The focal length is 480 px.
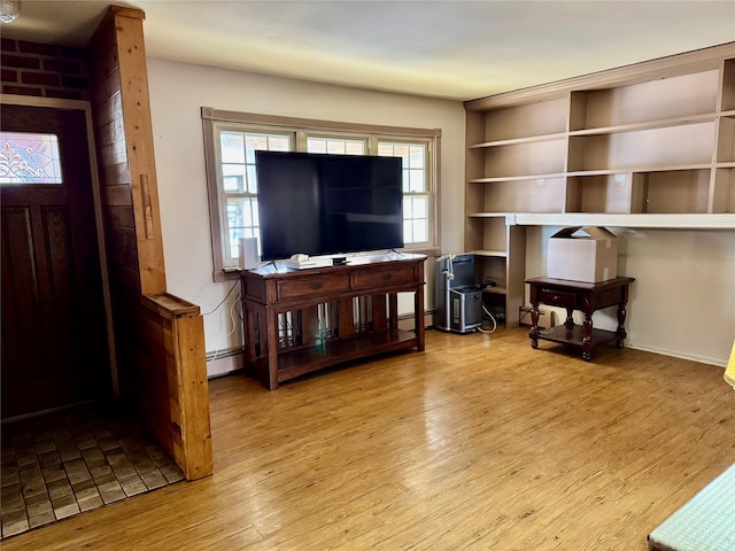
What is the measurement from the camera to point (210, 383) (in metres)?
3.75

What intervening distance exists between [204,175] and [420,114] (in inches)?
90.9

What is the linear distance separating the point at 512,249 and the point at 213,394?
325cm

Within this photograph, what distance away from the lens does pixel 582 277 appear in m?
4.10

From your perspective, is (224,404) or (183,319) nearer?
(183,319)

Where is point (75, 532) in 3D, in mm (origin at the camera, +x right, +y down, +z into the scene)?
(-1245, 1093, 2049)

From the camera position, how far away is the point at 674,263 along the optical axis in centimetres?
403

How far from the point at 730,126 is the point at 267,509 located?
4042 millimetres

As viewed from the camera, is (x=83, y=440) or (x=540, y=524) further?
(x=83, y=440)

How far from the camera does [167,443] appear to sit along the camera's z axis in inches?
104

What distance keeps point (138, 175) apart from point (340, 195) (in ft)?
5.67

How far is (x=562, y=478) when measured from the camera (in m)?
2.37

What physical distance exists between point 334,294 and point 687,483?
97.1 inches

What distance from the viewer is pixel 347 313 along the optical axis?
4363 millimetres

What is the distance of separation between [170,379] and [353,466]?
1.04m

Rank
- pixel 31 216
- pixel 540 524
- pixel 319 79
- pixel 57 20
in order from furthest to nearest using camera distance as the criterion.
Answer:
pixel 319 79 → pixel 31 216 → pixel 57 20 → pixel 540 524

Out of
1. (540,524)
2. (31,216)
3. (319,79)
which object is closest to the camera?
(540,524)

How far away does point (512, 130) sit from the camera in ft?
16.8

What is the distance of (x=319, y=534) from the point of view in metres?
2.01

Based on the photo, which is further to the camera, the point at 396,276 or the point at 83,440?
the point at 396,276

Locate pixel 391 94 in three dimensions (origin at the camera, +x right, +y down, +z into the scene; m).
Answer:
(0.23, -1.74, 4.63)

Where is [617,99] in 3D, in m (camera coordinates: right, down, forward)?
(2.20, -1.55, 4.24)

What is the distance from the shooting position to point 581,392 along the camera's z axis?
3.41m
